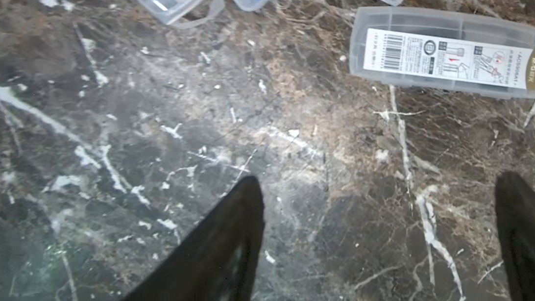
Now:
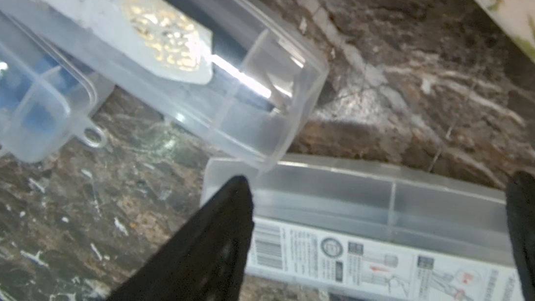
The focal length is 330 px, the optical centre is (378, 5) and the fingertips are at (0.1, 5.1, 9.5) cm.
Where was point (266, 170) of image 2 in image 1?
[394, 7]
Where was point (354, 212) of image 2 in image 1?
[442, 27]
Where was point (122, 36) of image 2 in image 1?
out of view
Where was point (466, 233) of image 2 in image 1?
[497, 36]
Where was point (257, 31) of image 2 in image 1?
out of view
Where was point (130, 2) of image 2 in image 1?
out of view
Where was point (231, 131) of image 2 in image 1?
out of view
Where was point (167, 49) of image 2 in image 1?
out of view
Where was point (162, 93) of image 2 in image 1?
out of view
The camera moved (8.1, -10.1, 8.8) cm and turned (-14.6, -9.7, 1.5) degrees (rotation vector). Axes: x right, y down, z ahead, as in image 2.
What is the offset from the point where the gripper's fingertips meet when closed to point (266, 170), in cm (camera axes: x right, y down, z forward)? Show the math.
Same point in image 1: (394, 7)
Lens distortion: small
Without the rotation = (394, 7) rotated by (14.6, 9.7, -1.5) degrees = (452, -81)
Parallax in y = -81 − 170 = -251 px
Pixels from centre = -81 − 5 = -86 px
Depth = (focal length × move down − pixels from centre × move ahead) ÷ parallax = (330 × (-10.1) − (-86) × 8.8) ÷ (-251) = (-3333 − (-756.8)) ÷ (-251) = -2576.2 ÷ (-251) = 10.3 cm
Right of the camera ≈ -3.4 cm
Down from the camera ≈ 4.8 cm
Offset = (right, down, depth) − fingertips = (-3.4, 4.8, 10.3) − (0.1, 5.1, 9.5) = (-3.5, -0.3, 0.8) cm
Between the fingers? maybe
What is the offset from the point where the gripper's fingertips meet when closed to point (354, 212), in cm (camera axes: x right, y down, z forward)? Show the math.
Same point in image 1: (442, 27)
Lens distortion: small
Without the rotation = (442, 27) rotated by (14.6, 9.7, -1.5) degrees = (504, -62)
Parallax in y = -62 − 212 = -274 px
Pixels from centre = -62 − 5 = -67 px
Depth = (focal length × move down − pixels from centre × move ahead) ÷ parallax = (330 × (-10.1) − (-67) × 8.8) ÷ (-274) = (-3333 − (-589.6)) ÷ (-274) = -2743.4 ÷ (-274) = 10.0 cm
Right of the camera ≈ -0.7 cm
Down from the camera ≈ 5.8 cm
Offset = (right, down, depth) − fingertips = (-0.7, 5.8, 10.0) − (0.1, 5.1, 9.5) = (-0.8, 0.7, 0.5) cm
Between the fingers? yes
